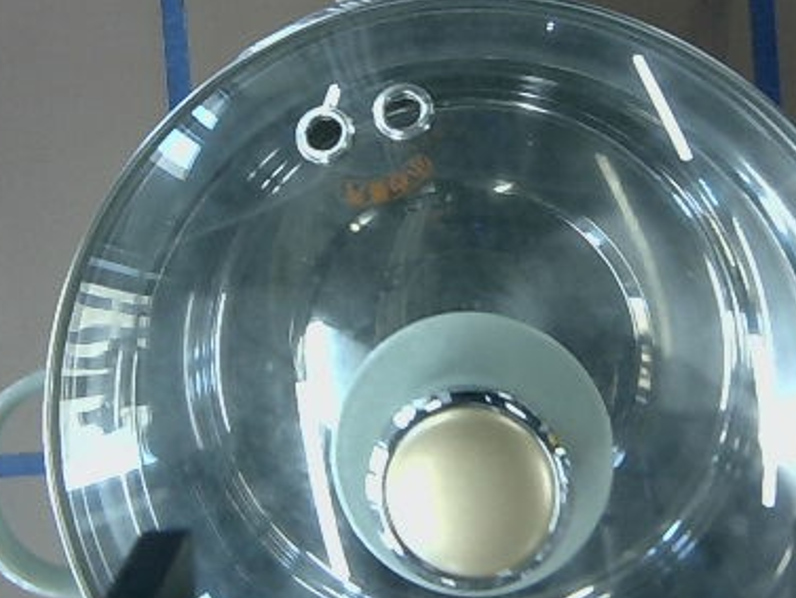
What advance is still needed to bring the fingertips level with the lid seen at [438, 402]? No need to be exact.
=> The fingertips would draw even with the lid seen at [438, 402] after a forward move of 0.06 metres.
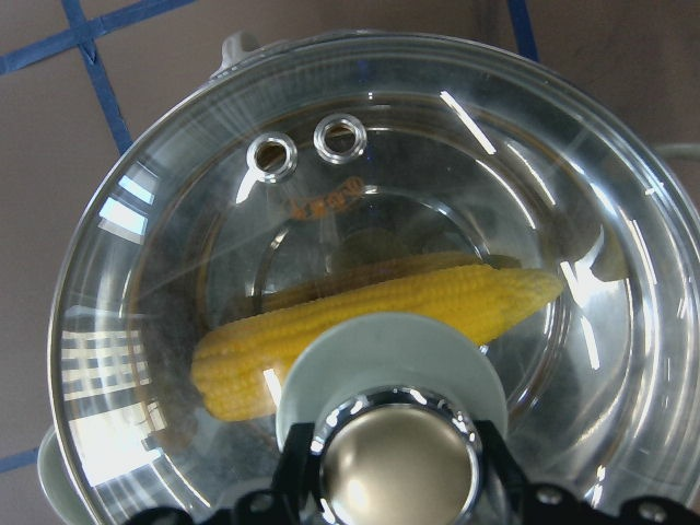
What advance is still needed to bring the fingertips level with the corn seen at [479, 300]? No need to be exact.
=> The fingertips would draw even with the corn seen at [479, 300] after a forward move of 0.07 metres.
